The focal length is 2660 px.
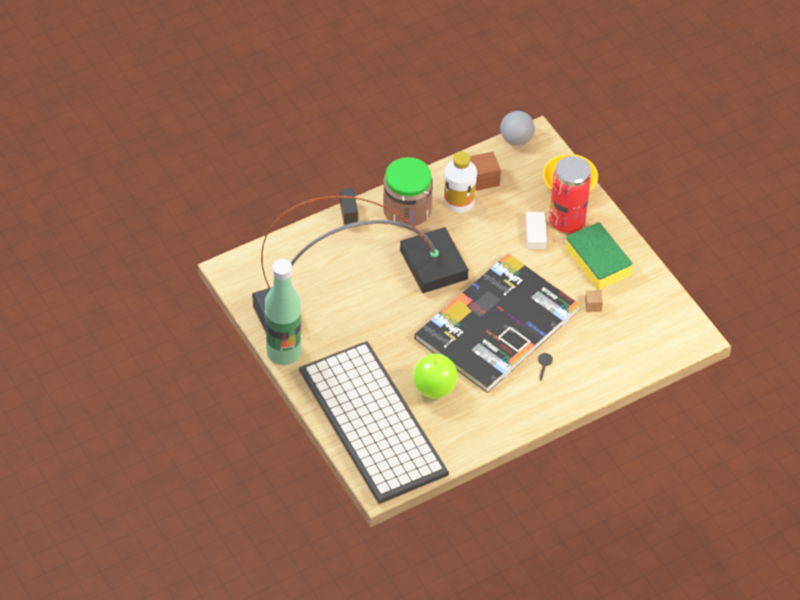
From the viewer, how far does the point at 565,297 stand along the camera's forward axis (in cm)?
459.9

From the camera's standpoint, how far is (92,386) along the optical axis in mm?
5641

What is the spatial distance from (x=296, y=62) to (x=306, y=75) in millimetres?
47

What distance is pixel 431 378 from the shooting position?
4.43 m

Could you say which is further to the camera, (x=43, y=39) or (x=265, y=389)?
(x=43, y=39)

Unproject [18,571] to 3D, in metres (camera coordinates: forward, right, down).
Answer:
(5.356, -0.767, 0.546)

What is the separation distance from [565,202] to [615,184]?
139.8 centimetres

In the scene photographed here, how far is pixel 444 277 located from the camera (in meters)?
4.60

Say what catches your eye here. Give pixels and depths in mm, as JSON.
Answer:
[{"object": "jar", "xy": [408, 191], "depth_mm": 4631}]

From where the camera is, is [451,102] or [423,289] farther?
[451,102]

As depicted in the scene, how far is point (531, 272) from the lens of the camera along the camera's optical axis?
4631 mm

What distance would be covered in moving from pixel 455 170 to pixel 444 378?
0.42 metres

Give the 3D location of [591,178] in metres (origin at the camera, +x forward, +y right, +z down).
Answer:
(4.766, 0.343, -0.217)

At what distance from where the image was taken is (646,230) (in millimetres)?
5936

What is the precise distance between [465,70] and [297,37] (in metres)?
0.41

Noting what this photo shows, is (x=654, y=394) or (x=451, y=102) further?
(x=451, y=102)

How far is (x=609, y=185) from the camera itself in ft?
19.73

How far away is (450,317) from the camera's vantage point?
4.57 m
